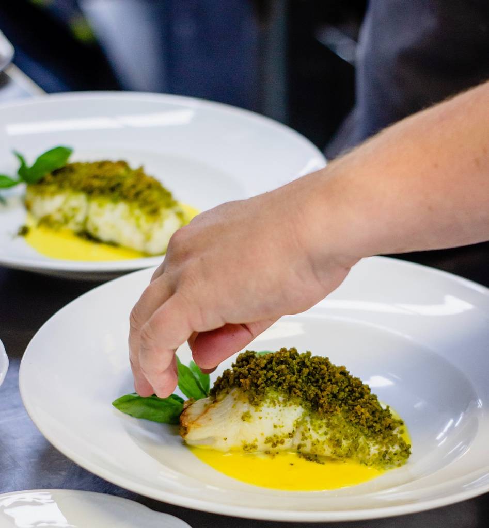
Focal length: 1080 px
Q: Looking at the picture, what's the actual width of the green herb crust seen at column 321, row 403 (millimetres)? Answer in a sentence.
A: The green herb crust seen at column 321, row 403 has a width of 53mm.
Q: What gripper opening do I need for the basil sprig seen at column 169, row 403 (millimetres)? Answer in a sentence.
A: The estimated width of the basil sprig seen at column 169, row 403 is 36mm.
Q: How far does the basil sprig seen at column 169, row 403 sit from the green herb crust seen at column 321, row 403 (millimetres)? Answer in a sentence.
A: distance from the green herb crust seen at column 321, row 403 to the basil sprig seen at column 169, row 403 is roughly 85mm
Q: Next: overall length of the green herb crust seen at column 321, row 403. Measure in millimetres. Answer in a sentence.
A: A ruler laid along the green herb crust seen at column 321, row 403 would read about 109mm.
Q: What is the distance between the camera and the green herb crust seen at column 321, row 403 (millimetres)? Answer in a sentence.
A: The camera sees the green herb crust seen at column 321, row 403 at a depth of 599mm.
